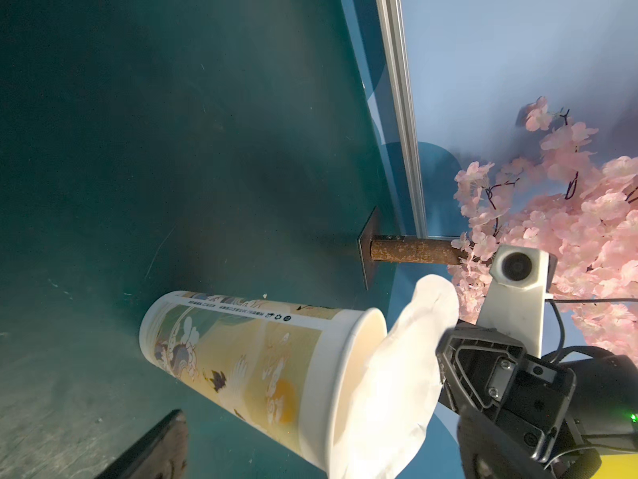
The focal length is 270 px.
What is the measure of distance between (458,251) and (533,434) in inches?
16.11

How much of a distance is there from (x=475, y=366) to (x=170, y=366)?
21.1 centimetres

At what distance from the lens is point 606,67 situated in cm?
42.3

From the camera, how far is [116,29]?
17.7cm

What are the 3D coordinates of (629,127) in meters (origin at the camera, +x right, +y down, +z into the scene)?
(0.557, -0.189, 0.475)

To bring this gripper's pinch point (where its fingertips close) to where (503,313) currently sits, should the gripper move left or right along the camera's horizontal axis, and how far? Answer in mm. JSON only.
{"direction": "right", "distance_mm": 145}

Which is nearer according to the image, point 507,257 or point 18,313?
point 18,313

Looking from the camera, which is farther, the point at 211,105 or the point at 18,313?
the point at 211,105

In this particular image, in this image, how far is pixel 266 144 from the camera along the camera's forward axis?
0.983 feet

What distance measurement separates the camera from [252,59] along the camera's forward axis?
0.27 m

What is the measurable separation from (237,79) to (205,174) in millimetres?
94

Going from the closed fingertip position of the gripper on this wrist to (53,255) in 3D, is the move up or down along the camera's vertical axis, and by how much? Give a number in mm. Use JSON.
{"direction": "up", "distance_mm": 45}

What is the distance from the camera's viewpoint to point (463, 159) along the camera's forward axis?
619 millimetres

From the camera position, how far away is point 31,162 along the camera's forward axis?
5.82 inches

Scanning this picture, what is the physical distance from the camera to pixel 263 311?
0.530 feet

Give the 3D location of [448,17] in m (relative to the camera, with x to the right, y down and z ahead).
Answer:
(0.204, -0.326, 0.429)

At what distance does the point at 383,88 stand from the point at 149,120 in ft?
1.44

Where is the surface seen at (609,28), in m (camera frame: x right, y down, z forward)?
(0.421, -0.286, 0.390)

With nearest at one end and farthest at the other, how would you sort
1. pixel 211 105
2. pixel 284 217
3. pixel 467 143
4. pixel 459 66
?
pixel 211 105 → pixel 284 217 → pixel 459 66 → pixel 467 143

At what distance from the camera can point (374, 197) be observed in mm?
622

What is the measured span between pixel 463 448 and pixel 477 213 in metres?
0.53

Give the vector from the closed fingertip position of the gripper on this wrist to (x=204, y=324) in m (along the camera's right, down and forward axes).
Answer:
(-0.074, -0.003, 0.076)

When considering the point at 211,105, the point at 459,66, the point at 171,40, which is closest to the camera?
the point at 171,40

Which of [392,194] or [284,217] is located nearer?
[284,217]

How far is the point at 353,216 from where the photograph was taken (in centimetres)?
52.8

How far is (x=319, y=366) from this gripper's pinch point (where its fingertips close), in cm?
2.8

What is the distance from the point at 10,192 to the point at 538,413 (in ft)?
1.10
